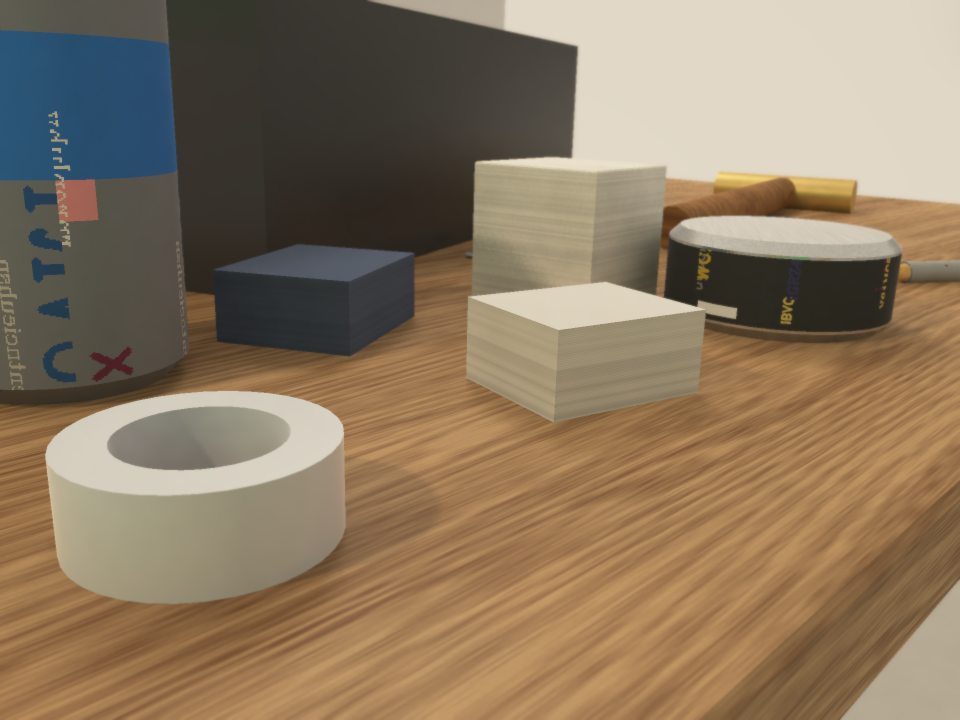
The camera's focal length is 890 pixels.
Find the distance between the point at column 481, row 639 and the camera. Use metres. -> 0.135 m
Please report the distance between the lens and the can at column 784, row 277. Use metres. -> 0.304 m
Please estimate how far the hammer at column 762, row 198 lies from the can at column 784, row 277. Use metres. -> 0.349 m
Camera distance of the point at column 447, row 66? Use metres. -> 0.466 m
